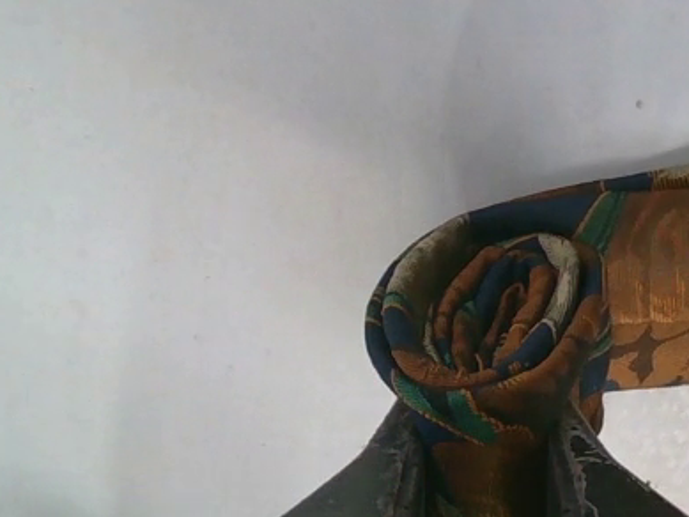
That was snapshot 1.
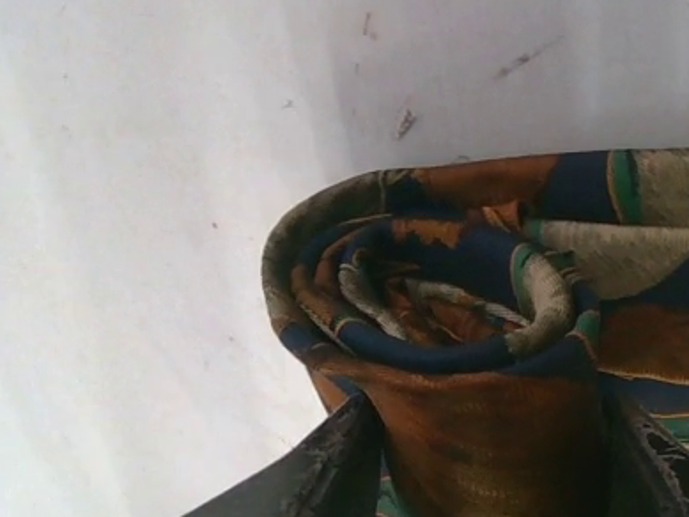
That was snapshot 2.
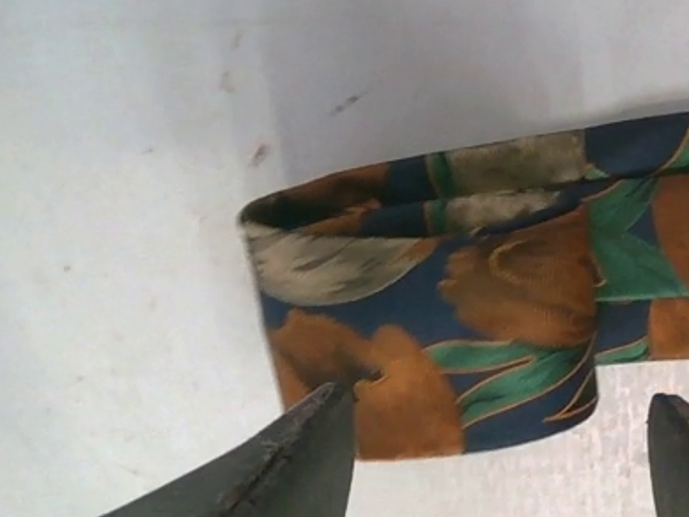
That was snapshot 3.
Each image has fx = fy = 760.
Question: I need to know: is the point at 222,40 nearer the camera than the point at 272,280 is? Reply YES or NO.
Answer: NO

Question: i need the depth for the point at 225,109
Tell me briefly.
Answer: Looks like 9.0 inches.

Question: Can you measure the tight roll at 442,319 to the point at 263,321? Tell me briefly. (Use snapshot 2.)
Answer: Around 3.5 inches, point to point.

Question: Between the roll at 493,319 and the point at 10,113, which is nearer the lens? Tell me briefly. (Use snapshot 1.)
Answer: The roll at 493,319 is closer.

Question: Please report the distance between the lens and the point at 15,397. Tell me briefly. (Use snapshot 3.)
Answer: Depth: 10.9 inches.

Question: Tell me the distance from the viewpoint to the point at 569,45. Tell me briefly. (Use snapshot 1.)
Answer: About 6.3 inches.

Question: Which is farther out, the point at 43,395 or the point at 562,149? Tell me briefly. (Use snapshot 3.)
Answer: The point at 43,395, I'd say.

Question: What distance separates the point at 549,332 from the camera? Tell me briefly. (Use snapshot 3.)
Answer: Looks like 6.8 inches.

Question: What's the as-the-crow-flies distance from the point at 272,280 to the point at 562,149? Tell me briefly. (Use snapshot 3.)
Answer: Approximately 3.2 inches.

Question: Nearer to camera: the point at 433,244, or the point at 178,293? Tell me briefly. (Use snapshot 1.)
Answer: The point at 433,244, by the look of it.

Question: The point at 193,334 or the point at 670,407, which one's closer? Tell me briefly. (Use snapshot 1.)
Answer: The point at 670,407, I think.

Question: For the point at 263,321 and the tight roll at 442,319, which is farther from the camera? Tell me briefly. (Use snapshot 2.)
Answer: That would be the point at 263,321.

